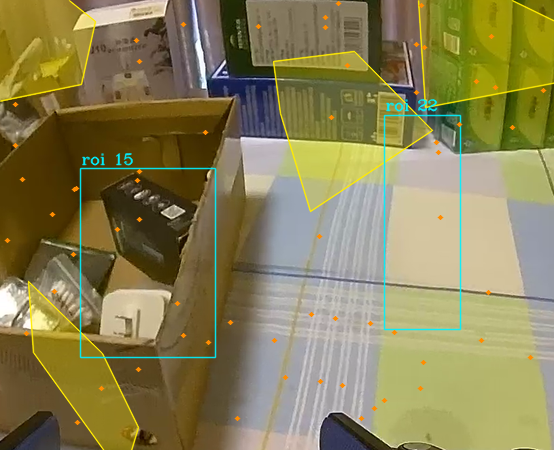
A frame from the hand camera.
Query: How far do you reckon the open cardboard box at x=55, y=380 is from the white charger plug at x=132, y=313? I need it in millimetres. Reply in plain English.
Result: ~104 mm
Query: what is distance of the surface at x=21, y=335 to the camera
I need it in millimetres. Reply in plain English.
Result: About 259 mm.
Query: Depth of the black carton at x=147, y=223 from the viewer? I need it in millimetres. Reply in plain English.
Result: Depth: 432 mm.
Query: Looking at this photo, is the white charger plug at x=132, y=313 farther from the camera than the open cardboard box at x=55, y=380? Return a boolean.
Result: True
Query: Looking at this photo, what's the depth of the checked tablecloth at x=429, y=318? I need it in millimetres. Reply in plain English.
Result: Around 442 mm.
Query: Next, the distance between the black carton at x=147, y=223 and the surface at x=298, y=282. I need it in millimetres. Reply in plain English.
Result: My estimate is 154 mm.
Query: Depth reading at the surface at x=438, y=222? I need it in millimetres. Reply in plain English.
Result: 557 mm, roughly.
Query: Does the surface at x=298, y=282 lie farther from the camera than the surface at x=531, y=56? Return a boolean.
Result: False
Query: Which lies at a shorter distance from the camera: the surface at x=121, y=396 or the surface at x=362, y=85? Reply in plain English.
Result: That's the surface at x=121, y=396.
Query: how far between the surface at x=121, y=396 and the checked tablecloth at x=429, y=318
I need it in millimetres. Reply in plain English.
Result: Approximately 282 mm.
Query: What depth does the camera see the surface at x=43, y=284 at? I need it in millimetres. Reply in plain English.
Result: 397 mm from the camera.
